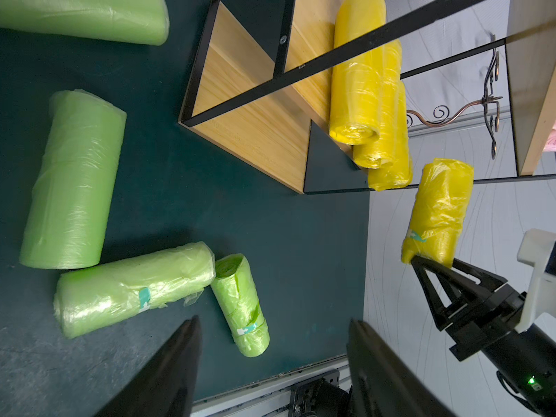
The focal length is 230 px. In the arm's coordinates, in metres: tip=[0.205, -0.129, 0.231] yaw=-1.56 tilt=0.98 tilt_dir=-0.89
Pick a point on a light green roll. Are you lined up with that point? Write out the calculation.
Light green roll: at (72, 191)
Spot straight below the gripper: (123, 271)
Offset right in the image ≈ -0.039 m
Offset up in the image ≈ 0.065 m
Image right, in the arm's axes = (cos(yaw), sin(yaw)) = (cos(-1.56), sin(-1.56)) = (0.011, -1.000)
Image up, in the arm's axes = (-sin(yaw), cos(yaw)) = (1.000, 0.011)
Move = offset right × image right + offset up × image up = -0.039 × (0.011, -1.000) + 0.065 × (1.000, 0.011) = (0.065, 0.040) m
Goal = tip + move = (0.205, -0.129) + (0.065, 0.040) = (0.270, -0.089) m
Distance to move = √(0.065² + 0.040²) = 0.076 m
Lined up (within 0.02 m)? 0.076 ≥ 0.02, so no
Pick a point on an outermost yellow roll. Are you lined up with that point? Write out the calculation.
Outermost yellow roll: at (447, 178)
Spot straight below the gripper: (123, 271)
Offset right in the image ≈ 0.280 m
Offset up in the image ≈ 0.090 m
Image right, in the arm's axes = (cos(yaw), sin(yaw)) = (cos(-1.56), sin(-1.56)) = (0.011, -1.000)
Image up, in the arm's axes = (-sin(yaw), cos(yaw)) = (1.000, 0.011)
Move = offset right × image right + offset up × image up = 0.280 × (0.011, -1.000) + 0.090 × (1.000, 0.011) = (0.093, -0.279) m
Goal = tip + move = (0.205, -0.129) + (0.093, -0.279) = (0.298, -0.408) m
Distance to move = √(0.093² + (-0.279)²) = 0.294 m
Lined up (within 0.02 m)? 0.294 ≥ 0.02, so no
